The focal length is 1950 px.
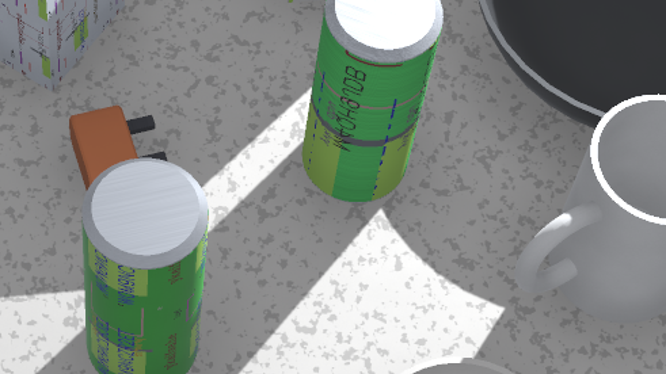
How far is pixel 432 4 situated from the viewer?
876mm

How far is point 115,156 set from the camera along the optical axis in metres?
0.947

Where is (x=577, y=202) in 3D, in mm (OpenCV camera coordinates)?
(113, 7, 913)

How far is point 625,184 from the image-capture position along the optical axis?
971mm

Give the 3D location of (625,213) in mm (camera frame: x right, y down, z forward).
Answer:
(130, 12, 875)

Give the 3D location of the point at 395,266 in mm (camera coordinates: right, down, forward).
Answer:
(31, 39, 960)

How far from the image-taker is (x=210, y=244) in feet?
3.139

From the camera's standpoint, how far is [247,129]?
3.254 feet

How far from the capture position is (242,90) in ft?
3.292

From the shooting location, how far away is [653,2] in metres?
1.050

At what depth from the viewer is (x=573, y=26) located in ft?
3.405

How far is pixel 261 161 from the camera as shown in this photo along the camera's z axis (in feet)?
3.225
